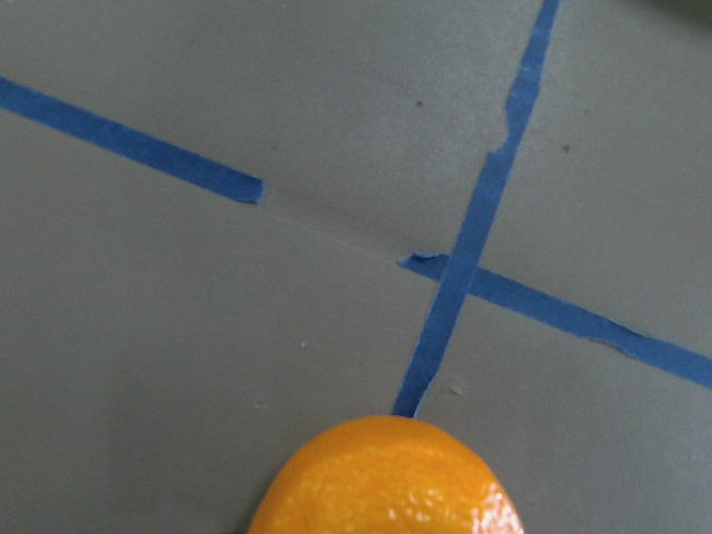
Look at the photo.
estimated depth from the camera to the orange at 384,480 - 12 centimetres.
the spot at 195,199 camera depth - 17 centimetres.
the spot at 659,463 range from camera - 17 centimetres.
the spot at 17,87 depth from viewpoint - 17 centimetres.
